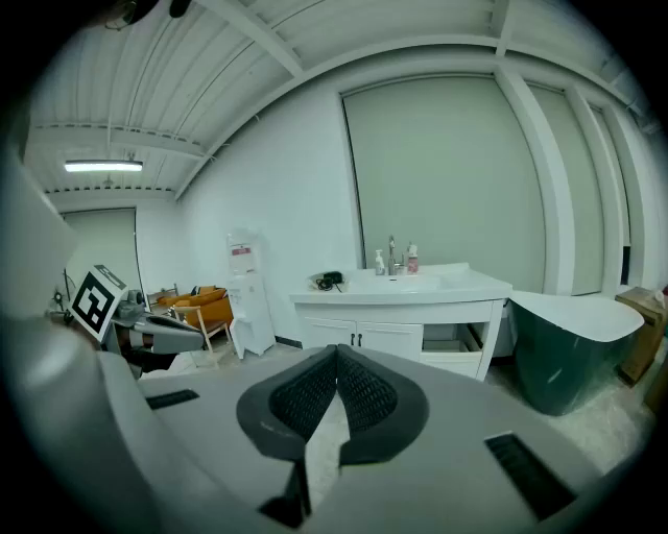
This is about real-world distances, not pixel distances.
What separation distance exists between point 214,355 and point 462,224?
8.982 ft

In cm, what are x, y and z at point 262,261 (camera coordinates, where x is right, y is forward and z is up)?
(-78.5, 161.6, 6.4)

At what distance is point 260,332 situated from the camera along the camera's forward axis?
1575 mm

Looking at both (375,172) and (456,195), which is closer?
(456,195)

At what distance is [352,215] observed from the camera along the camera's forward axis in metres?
1.145

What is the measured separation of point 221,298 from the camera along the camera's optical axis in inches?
75.44

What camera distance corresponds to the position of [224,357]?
1.472 m

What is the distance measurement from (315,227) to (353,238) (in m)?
0.340

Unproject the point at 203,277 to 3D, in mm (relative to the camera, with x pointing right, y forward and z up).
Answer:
(-2450, 2422, -201)

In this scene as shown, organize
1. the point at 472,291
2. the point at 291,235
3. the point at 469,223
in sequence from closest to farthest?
the point at 472,291 → the point at 469,223 → the point at 291,235

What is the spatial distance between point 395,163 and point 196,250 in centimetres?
345.4

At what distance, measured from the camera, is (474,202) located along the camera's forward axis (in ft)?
2.941

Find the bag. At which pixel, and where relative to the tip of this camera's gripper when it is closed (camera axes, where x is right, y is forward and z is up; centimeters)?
(328, 278), offset (-3.2, 80.9, -1.6)

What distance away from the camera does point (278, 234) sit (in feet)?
4.812

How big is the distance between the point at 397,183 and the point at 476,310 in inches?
41.36

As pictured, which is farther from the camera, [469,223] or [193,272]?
[193,272]

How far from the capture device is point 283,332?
5.327 feet

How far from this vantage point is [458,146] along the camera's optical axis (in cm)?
85.9
